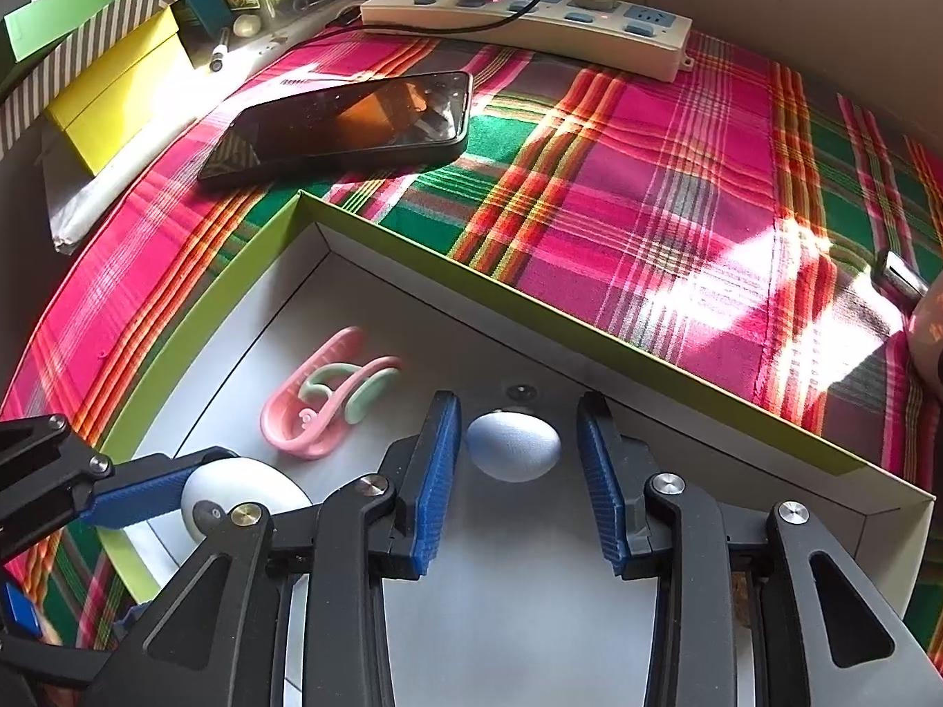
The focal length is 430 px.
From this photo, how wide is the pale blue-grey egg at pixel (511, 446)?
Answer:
0.025 meters.
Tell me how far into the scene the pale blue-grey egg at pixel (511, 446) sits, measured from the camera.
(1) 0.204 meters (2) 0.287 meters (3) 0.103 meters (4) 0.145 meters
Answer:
(3)
